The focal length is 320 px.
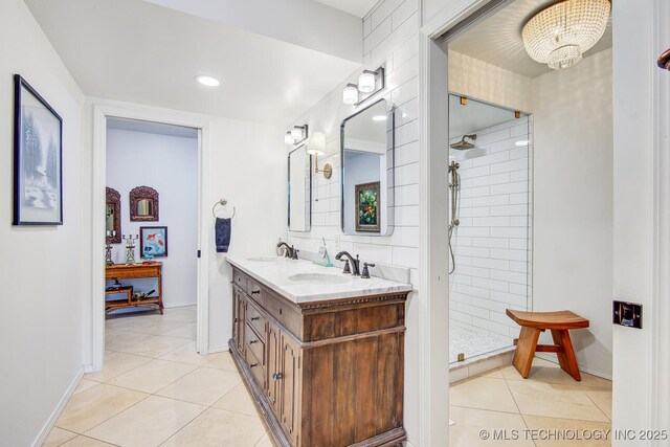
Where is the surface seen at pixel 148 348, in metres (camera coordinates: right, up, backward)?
(-1.86, -1.24, -3.17)

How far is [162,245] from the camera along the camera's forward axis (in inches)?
181

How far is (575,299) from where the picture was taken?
8.71ft

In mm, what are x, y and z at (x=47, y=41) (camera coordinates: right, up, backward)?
(-1671, 1059, -1846)

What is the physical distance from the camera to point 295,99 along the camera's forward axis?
275cm

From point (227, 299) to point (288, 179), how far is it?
1.38m

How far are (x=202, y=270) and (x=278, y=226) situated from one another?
2.86ft

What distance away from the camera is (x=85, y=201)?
2.66 m

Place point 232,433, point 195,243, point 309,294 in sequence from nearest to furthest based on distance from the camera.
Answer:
1. point 309,294
2. point 232,433
3. point 195,243

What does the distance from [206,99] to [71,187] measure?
1223mm

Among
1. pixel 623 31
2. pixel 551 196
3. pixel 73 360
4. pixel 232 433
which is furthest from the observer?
pixel 551 196

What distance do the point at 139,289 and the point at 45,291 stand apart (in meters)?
2.93

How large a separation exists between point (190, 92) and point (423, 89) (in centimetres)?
192

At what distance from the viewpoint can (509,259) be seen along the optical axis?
10.0 feet

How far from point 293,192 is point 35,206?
198 cm

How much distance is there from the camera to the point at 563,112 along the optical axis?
2729 mm

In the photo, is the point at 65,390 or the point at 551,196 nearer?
the point at 65,390

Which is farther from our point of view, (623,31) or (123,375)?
(123,375)

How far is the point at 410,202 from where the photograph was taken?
174 centimetres

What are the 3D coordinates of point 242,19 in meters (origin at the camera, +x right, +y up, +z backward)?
(-0.52, 1.15, -1.79)

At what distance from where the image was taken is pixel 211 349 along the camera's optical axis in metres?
3.08

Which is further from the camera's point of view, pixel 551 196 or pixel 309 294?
pixel 551 196

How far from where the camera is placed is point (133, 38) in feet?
6.06
